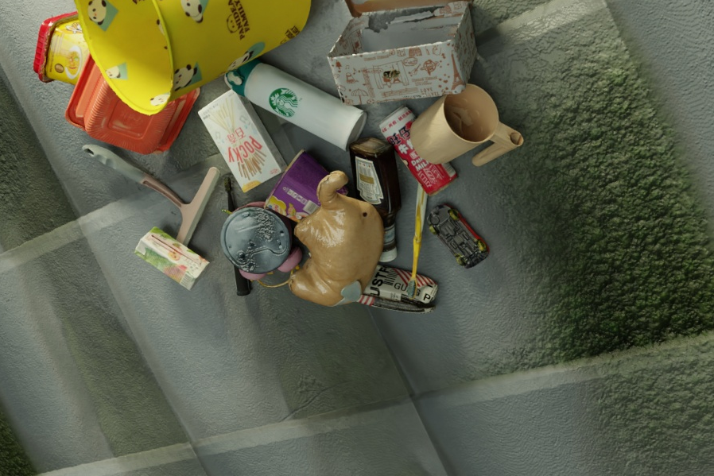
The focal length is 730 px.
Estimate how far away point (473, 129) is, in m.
0.960
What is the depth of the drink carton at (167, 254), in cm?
128.5
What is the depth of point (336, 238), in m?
1.026
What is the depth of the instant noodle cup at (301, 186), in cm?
113.6
